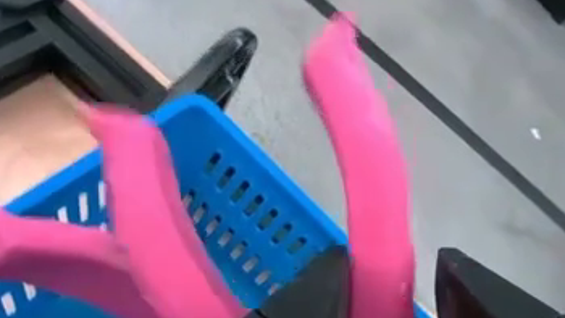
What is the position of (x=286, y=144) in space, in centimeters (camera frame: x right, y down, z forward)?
(1.5, -3.6, 134.4)

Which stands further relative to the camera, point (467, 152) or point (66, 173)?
point (467, 152)

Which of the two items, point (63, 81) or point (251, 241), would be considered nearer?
point (251, 241)

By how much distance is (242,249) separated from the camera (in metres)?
0.213

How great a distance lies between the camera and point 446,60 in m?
1.804

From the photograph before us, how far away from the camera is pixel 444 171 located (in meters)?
1.525

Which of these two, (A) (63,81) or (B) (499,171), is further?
(B) (499,171)

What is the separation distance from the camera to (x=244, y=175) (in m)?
0.190

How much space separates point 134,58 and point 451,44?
1812 mm

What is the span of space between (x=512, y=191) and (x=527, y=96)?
1.625 feet

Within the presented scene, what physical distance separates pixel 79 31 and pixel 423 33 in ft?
5.767

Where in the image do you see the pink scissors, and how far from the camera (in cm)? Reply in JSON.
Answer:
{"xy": [360, 213], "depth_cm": 9.8}

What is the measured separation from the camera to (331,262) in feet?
0.312

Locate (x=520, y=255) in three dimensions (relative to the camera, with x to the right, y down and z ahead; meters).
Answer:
(0.711, 0.288, 1.478)

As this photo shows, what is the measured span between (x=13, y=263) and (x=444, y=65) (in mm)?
1810

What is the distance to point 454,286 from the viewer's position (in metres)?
0.087

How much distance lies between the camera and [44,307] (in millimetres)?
183

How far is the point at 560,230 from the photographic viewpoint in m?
1.605
